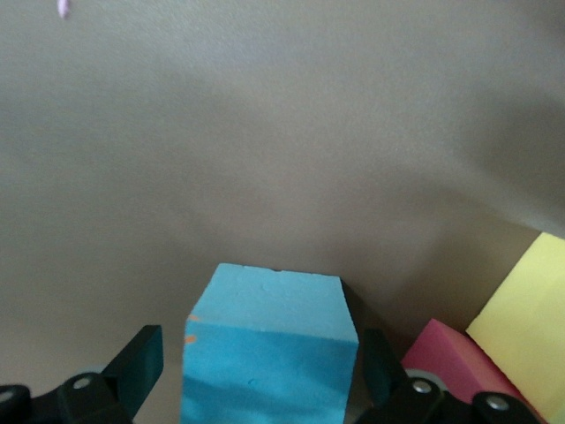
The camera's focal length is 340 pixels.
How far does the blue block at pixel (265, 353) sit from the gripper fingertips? 0.045 m.
